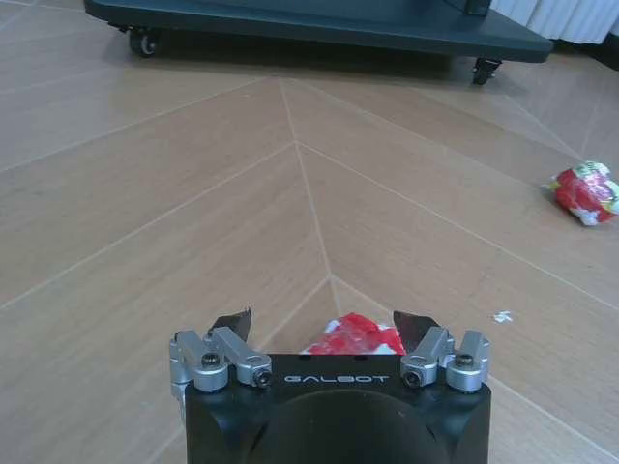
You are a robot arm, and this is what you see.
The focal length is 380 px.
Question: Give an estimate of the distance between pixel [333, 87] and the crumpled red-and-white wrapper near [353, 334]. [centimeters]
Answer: They're about 44.0 cm apart.

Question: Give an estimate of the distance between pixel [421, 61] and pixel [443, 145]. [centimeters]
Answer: They're about 31.3 cm apart.

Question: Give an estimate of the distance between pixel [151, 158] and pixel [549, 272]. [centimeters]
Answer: They're about 39.2 cm apart.

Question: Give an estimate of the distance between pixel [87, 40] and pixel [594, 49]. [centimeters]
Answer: They're about 114.0 cm apart.

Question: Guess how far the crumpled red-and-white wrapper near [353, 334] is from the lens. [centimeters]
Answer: Depth: 22.3 cm.

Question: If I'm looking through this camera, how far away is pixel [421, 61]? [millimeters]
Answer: Roughly 711 mm.

